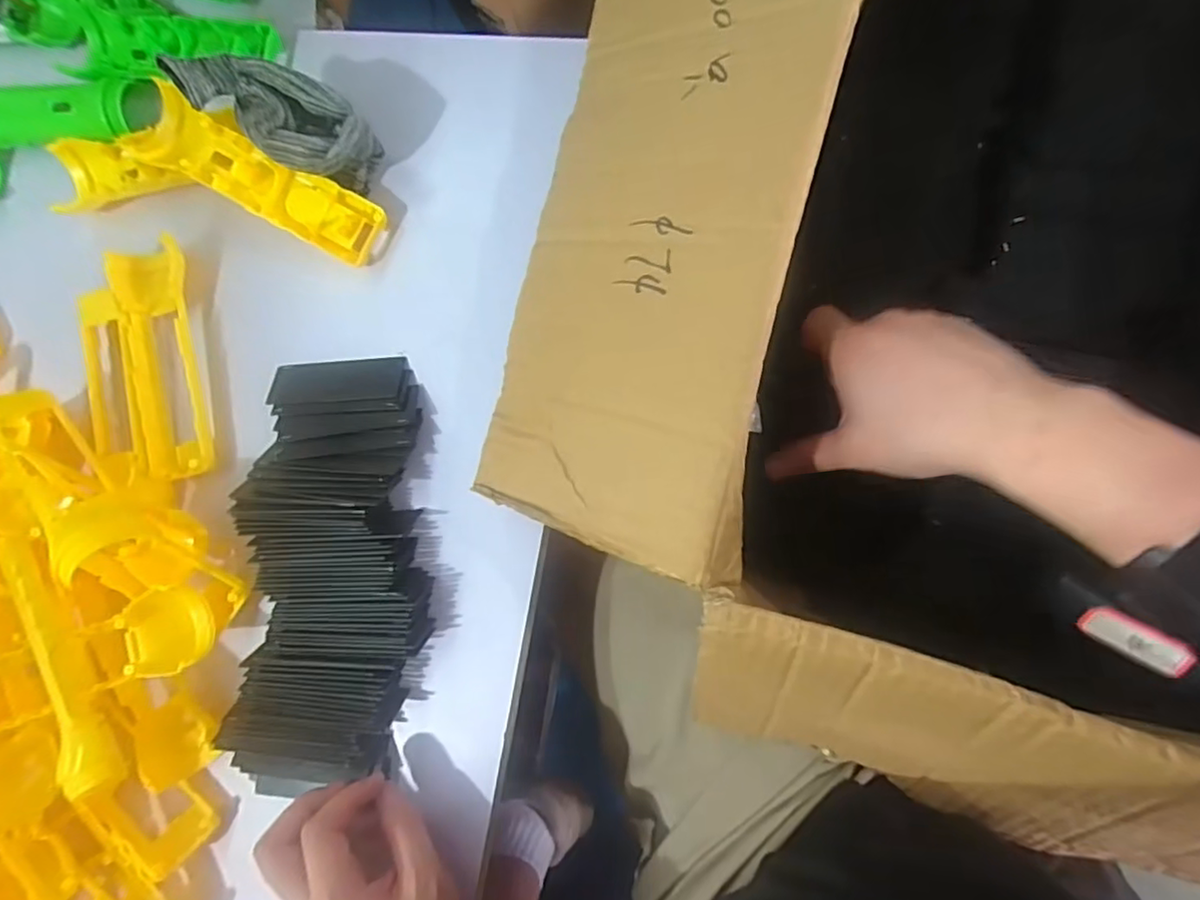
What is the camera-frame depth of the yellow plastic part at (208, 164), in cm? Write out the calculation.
Edge pixels: (47, 149), (383, 211)
Actual size across the view ≈ 22.8 cm
Size in pixels = √((383 - 47)² + (211 - 149)²) = 342 px
Focal length ≈ 610 px
Depth = focal length · actual size / size in pixels = 610 · 22.8 / 342 = 40.7 cm
